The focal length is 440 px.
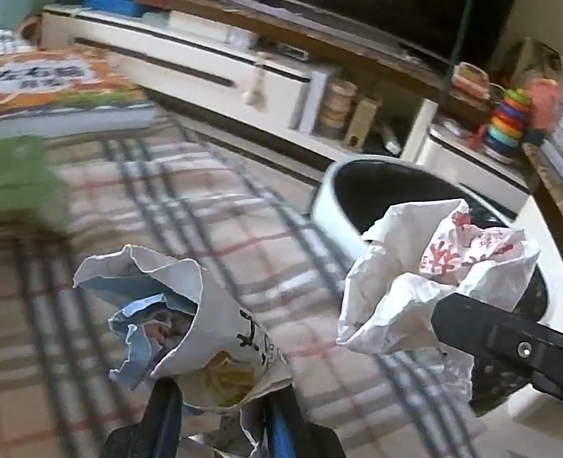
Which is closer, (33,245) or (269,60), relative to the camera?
(33,245)

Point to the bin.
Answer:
(339, 188)

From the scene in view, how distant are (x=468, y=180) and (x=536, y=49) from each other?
0.621 meters

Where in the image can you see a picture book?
(54, 90)

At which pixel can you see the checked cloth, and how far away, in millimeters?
(11, 352), 161 millimeters

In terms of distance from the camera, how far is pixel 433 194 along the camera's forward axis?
0.401 m

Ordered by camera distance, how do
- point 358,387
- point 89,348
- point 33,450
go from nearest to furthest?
1. point 33,450
2. point 89,348
3. point 358,387

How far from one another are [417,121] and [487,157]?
25.6 centimetres

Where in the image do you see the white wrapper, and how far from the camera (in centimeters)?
[440,267], 16.0 centimeters

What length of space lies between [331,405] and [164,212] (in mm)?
147

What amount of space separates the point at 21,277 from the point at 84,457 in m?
0.103

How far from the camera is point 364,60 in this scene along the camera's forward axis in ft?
4.306

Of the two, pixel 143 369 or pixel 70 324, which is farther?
pixel 70 324

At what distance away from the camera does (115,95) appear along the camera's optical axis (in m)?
0.348

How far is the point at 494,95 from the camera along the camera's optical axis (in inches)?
50.97

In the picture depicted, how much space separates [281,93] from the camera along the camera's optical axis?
1417 mm

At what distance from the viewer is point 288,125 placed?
146.6 centimetres

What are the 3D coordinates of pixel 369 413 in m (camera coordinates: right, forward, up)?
(0.044, 0.195, -0.086)

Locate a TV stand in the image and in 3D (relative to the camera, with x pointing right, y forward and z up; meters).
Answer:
[210, 53], at (-0.225, 1.417, 0.609)

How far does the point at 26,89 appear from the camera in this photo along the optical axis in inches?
12.61

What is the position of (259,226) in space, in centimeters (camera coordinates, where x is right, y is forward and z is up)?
(-1.4, 26.8, 0.2)

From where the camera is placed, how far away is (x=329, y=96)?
1418mm
